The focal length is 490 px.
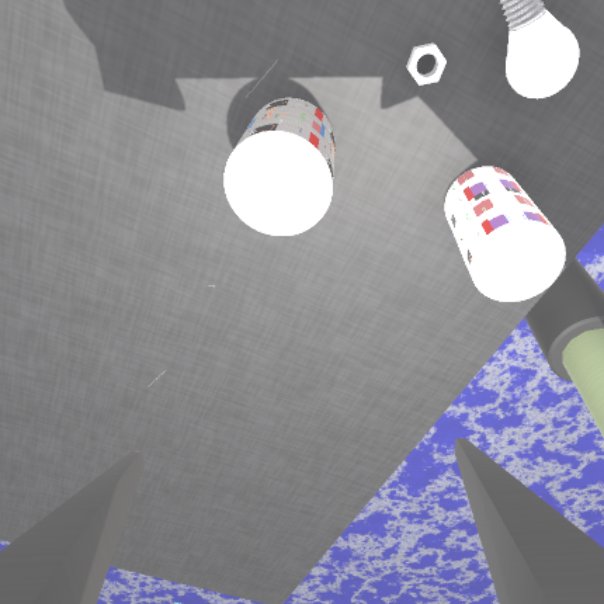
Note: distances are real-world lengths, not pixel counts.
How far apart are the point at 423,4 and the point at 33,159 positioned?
35.2 cm

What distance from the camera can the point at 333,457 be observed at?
649 millimetres

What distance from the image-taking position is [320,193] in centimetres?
33.4

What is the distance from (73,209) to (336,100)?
26.5 cm

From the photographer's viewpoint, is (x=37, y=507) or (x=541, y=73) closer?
(x=541, y=73)

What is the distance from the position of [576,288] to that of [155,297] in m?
0.455

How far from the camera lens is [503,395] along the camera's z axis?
1669mm

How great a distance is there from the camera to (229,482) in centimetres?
69.2

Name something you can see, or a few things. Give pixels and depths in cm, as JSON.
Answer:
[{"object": "bulb", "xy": [535, 42], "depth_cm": 33.3}, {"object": "can", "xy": [283, 169], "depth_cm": 32.8}, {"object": "nut", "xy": [434, 72], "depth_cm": 37.6}]

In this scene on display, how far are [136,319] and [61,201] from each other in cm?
14.0

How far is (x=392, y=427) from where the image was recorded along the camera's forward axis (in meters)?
0.611

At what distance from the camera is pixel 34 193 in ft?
1.549

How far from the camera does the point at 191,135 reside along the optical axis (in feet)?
1.414

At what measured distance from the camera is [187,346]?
0.561m

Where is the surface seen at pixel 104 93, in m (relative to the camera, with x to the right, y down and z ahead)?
(-0.161, -0.171, 0.418)

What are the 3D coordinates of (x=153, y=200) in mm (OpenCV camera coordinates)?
(-136, -94, 467)
